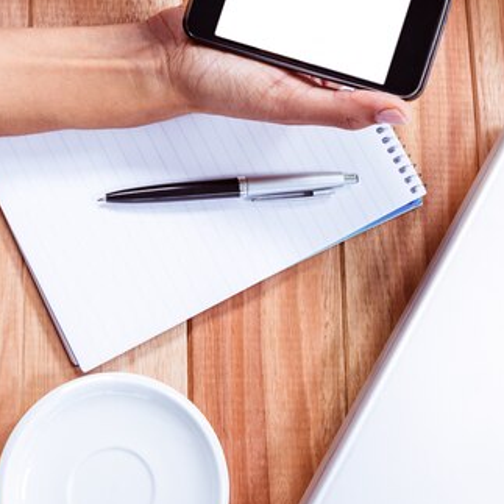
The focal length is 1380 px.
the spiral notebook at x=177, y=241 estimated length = 8.0 inches.
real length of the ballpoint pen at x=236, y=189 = 5.2 inches.
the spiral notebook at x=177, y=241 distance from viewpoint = 27.4 inches.
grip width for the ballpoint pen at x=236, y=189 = 0.4 inches.
